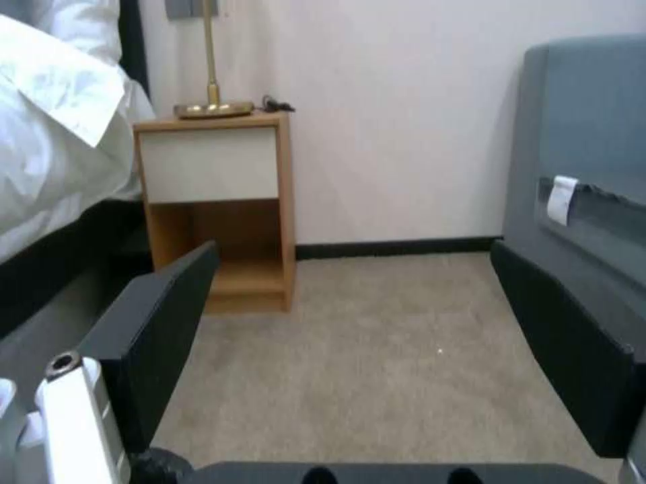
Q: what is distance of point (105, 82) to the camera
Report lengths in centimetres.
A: 62.6
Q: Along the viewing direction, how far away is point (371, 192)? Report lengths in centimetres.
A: 124.7
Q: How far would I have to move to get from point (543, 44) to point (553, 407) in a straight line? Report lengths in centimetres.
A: 83.4
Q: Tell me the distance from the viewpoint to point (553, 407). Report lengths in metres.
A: 0.684
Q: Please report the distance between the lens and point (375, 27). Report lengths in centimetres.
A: 110.6
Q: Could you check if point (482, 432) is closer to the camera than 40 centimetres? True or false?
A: False.
